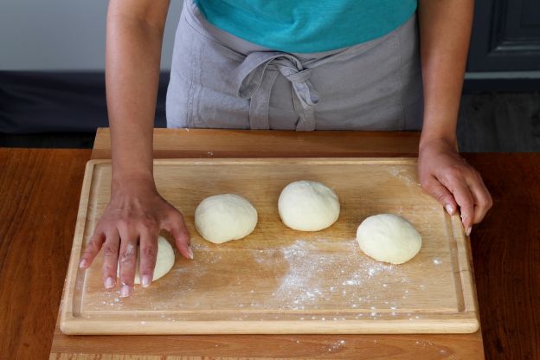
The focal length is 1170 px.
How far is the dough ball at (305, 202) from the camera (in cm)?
160.2
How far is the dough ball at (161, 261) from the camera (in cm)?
154.2
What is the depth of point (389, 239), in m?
1.560
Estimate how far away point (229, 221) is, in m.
1.589
